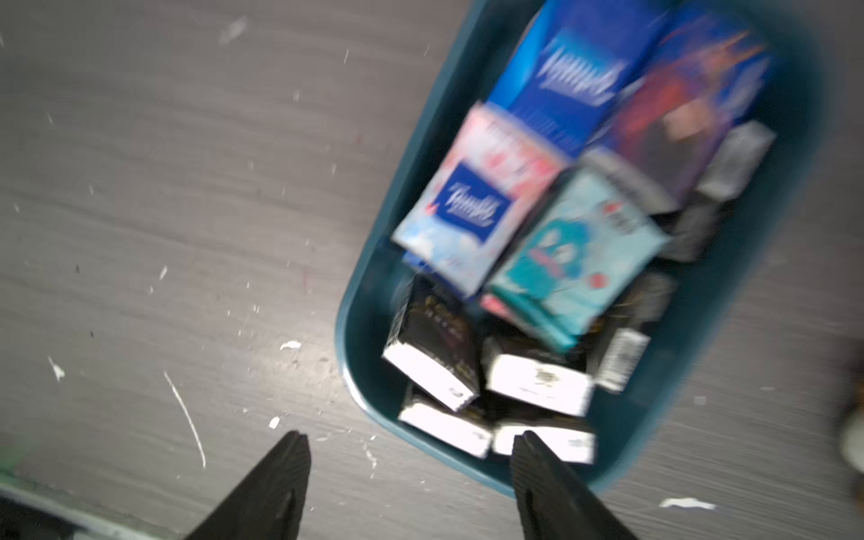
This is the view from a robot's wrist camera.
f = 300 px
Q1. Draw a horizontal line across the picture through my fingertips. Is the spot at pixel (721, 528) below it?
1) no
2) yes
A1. 2

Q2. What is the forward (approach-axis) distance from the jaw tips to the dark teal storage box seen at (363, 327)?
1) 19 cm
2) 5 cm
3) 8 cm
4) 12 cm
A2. 3

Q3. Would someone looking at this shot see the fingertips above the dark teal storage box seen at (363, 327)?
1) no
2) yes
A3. 1

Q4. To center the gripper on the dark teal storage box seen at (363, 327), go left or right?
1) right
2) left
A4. 2

